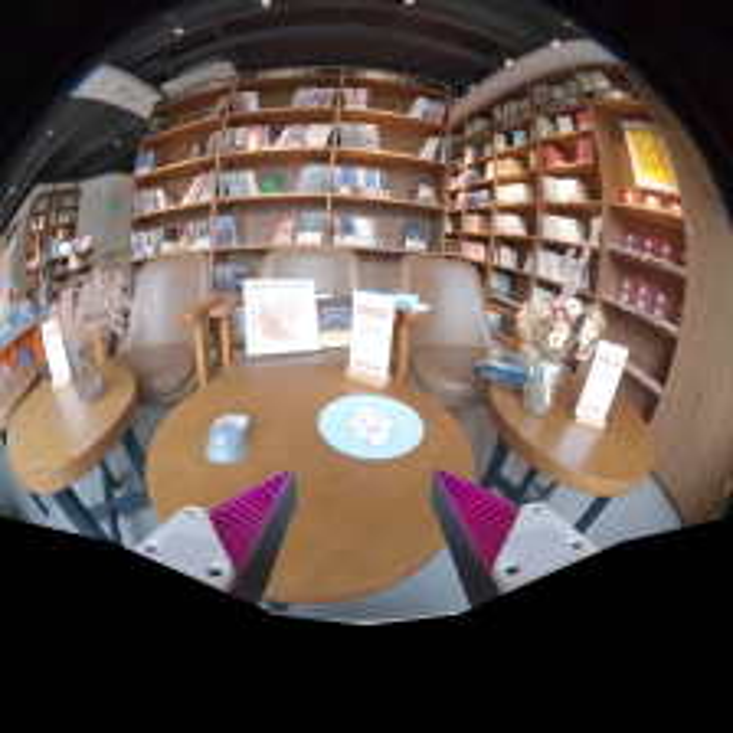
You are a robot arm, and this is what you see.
I'd like the distance from the camera to the round blue mat at (371,427).
(a) 45.6 in
(b) 20.8 in
(c) 30.8 in
b
What is the distance between the camera and the round wooden table at (328,508)?
(a) 4.6 in
(b) 8.0 in
(c) 24.0 in
(d) 13.9 in
d
In terms of distance from the camera, by what margin does pixel (214,276) exceed pixel (551,315)?
(a) 56.1 in
(b) 27.8 in
a
What's the camera depth reading for pixel (335,466)?
(a) 5.4 in
(b) 9.6 in
(c) 29.9 in
(d) 16.9 in
d
